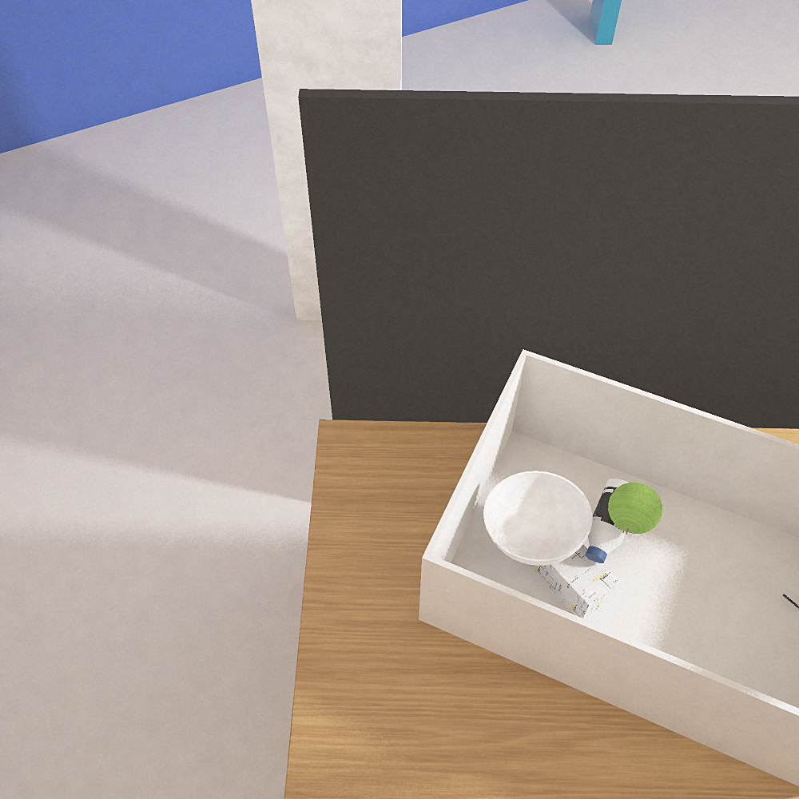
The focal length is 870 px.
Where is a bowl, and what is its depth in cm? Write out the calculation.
Pixel: (538, 518)
Endpoints: (484, 518), (591, 518)
Size in the image = 591 - 484 = 107 px
True size ≈ 16.1 cm
Depth = focal length · true size / size in the image = 870 · 16.1 / 107 = 130.9 cm
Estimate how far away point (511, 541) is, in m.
1.341
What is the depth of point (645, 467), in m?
1.464
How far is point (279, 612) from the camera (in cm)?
213.5
